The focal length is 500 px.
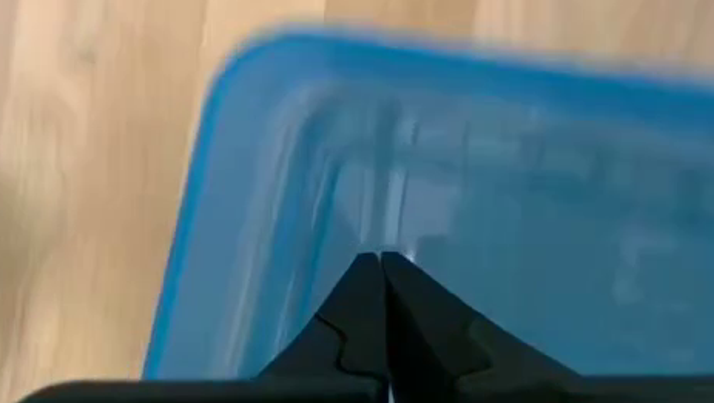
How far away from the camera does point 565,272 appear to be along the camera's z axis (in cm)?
13.7

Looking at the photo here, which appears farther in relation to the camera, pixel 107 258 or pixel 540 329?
pixel 107 258

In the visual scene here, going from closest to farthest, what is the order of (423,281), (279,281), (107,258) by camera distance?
(423,281) < (279,281) < (107,258)

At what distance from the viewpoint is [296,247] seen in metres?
0.156

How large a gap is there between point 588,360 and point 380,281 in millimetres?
76

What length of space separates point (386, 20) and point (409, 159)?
0.142 ft

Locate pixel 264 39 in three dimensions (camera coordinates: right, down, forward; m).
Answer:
(-0.031, -0.054, 0.162)

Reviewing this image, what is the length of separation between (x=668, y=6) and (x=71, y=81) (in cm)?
20.0

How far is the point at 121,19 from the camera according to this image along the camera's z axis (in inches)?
7.09

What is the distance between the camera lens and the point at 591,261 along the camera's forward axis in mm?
135

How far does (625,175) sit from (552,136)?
0.066 feet

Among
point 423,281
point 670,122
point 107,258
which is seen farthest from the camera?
point 107,258

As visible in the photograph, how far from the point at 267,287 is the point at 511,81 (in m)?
0.095

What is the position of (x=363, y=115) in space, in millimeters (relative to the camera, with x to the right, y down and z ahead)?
(2, -26, 151)

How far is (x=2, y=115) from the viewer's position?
19.8 cm

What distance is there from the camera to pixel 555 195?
138 millimetres

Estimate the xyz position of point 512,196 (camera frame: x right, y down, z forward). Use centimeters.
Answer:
(4.3, -0.1, 14.1)

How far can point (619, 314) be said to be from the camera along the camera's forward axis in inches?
5.23

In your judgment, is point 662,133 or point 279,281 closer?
point 662,133

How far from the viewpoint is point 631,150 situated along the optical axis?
0.431 ft

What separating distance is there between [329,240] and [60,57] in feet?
0.436

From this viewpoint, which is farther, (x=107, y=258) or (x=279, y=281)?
(x=107, y=258)

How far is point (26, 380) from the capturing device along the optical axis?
0.630ft
